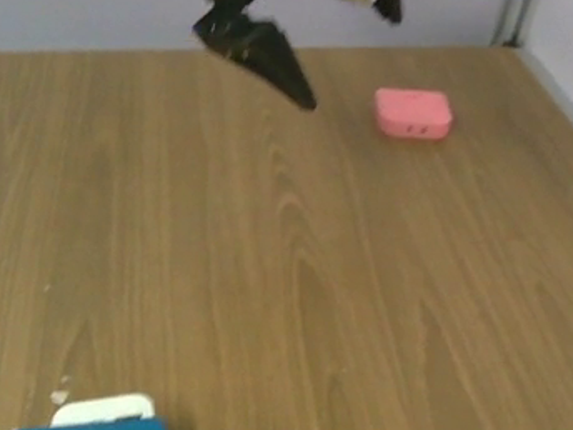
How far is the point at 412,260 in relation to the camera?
462 mm

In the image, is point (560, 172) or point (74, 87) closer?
point (560, 172)

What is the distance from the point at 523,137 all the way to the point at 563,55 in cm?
15.1

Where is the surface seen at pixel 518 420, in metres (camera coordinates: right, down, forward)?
(0.137, 0.122, 0.370)

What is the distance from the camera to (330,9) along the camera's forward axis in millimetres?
712

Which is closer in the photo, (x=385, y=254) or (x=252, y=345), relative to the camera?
(x=252, y=345)

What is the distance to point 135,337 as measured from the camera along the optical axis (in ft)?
1.319

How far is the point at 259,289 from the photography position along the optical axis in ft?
1.428

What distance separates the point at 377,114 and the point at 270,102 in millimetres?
98

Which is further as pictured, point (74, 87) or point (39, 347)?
point (74, 87)

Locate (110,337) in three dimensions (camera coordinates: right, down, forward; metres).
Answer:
(-0.106, 0.074, 0.401)

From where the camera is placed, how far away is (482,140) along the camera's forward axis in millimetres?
577

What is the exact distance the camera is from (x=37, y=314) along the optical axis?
411 millimetres

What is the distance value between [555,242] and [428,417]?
194 mm

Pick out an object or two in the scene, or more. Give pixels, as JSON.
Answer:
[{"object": "strip", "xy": [105, 412]}]

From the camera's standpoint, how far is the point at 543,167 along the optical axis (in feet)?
1.813

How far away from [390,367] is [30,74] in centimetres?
42.2

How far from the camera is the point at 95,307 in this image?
418mm
